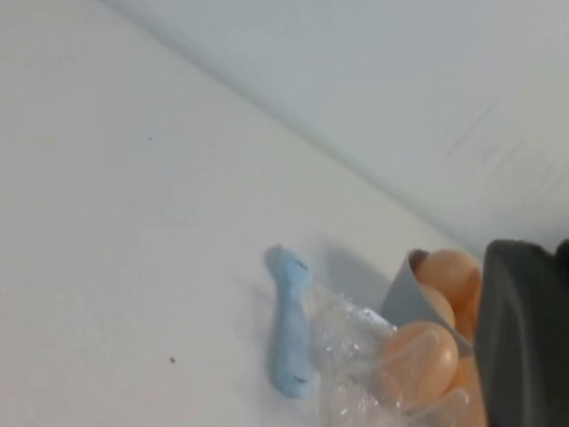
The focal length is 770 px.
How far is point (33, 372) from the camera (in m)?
0.329
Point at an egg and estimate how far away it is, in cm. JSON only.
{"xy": [417, 369], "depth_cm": 47.4}
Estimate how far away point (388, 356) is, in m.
0.493
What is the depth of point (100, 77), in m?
0.612
